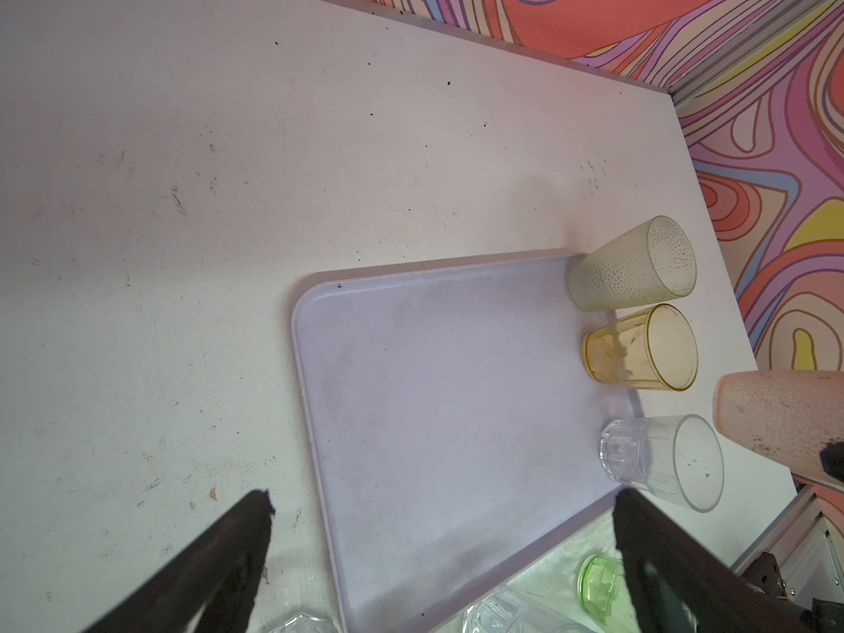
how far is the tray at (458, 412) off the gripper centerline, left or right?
Right by 1.9 centimetres.
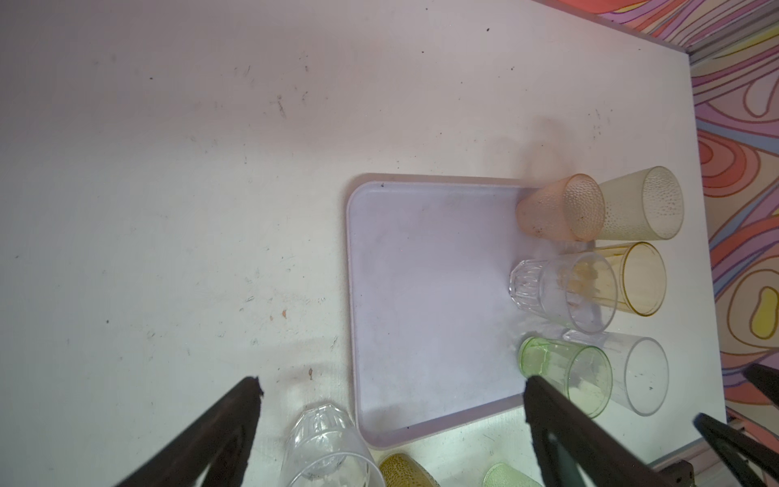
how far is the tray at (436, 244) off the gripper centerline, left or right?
Right by 5.9 centimetres.
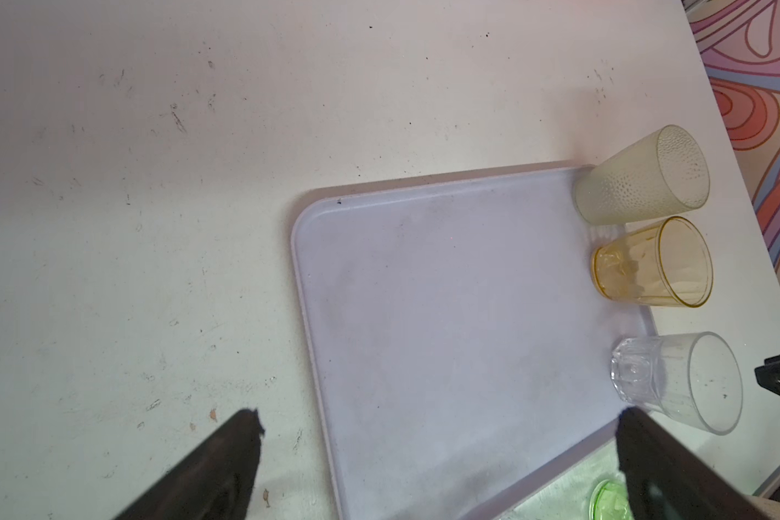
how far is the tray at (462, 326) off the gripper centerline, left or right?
Right by 2.6 centimetres.
